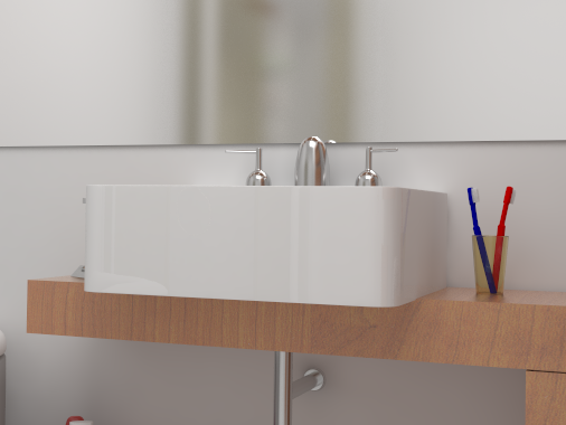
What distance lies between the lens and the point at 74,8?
2.63 meters

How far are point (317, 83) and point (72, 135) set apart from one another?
2.28 feet

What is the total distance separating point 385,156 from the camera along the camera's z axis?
235cm

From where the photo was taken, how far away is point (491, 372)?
7.45 feet

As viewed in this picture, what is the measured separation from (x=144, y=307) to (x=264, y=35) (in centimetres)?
75

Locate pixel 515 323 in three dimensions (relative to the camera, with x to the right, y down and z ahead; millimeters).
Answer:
(437, 210, 1902)

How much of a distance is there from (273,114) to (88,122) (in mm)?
522

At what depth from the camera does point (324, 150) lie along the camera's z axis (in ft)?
7.59

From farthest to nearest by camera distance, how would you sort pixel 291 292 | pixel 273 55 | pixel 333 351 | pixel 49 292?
pixel 273 55, pixel 49 292, pixel 333 351, pixel 291 292

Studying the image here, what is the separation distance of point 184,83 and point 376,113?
20.1 inches

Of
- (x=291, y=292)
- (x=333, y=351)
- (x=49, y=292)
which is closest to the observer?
(x=291, y=292)

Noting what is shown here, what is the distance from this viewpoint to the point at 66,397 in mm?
2638

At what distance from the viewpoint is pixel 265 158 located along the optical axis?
8.05ft

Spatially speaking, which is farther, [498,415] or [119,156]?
[119,156]

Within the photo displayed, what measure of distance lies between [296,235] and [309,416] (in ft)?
2.38

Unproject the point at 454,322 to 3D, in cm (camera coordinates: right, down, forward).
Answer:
(33, 21, 194)

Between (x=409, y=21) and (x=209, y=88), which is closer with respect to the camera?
(x=409, y=21)

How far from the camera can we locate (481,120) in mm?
2271

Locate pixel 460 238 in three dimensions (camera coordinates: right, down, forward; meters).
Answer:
(0.40, 0.06, 2.30)

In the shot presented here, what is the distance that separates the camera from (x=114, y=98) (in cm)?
259

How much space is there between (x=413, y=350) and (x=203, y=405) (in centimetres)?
74

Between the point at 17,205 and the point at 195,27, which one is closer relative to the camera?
the point at 195,27

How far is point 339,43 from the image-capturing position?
93.8 inches
